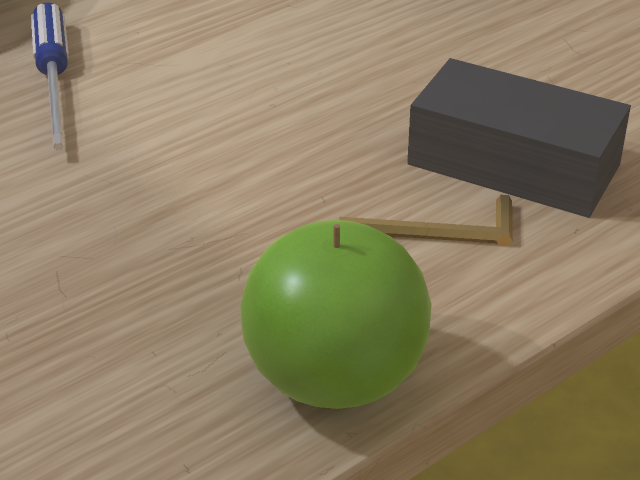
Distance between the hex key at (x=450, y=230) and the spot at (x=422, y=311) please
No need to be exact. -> 5 inches.
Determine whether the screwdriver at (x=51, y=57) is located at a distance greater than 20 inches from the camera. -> Yes.
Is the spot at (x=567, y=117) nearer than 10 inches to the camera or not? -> No.
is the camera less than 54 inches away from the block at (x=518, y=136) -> Yes.
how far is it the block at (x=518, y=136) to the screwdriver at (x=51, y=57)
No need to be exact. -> 11 inches.
